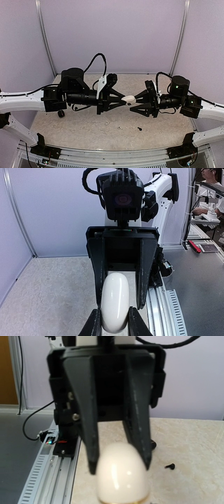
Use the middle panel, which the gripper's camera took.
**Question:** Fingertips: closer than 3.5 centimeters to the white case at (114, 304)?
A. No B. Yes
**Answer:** B.

